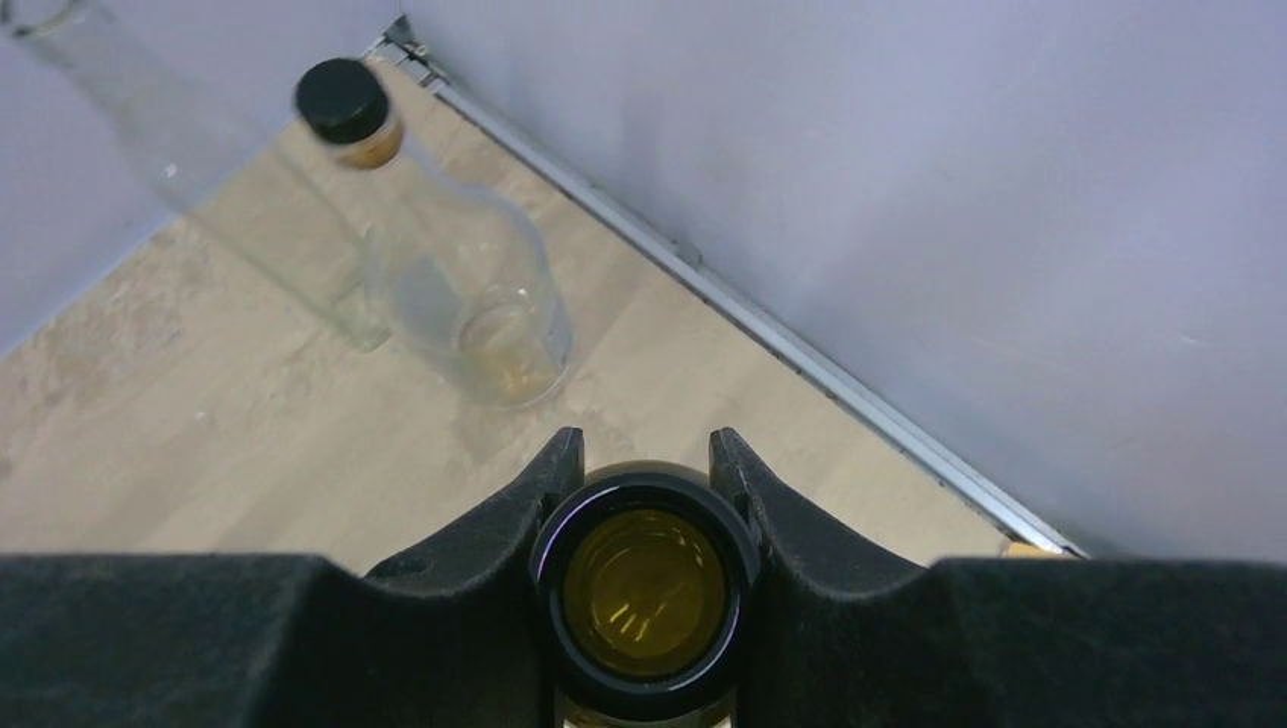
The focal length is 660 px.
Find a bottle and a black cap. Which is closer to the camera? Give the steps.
Bottle: pixel (462, 288), depth ≈ 30.5 cm
Black cap: pixel (342, 99), depth ≈ 20.8 cm
Depths: 20.8 < 30.5
Closer: black cap
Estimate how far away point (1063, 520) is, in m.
0.427
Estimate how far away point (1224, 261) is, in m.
0.227
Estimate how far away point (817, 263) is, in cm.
40.5
